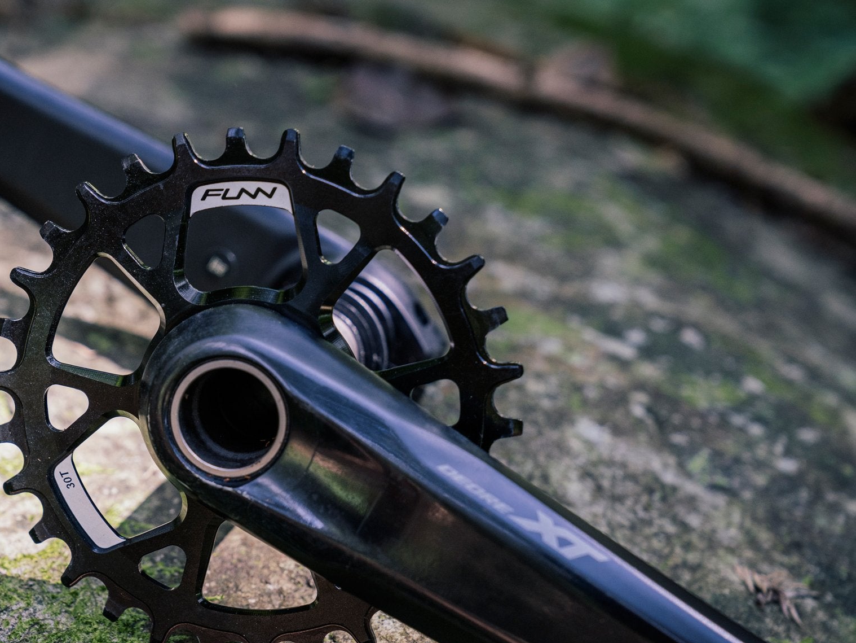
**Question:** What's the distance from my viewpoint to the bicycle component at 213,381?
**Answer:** 12 inches

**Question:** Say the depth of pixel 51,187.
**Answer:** 16 inches

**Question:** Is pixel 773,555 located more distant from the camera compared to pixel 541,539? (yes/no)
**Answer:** Yes

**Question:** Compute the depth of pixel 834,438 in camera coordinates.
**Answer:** 19 inches

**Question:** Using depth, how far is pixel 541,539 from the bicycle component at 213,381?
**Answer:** 3 inches

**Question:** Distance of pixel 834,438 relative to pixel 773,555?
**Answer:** 3 inches

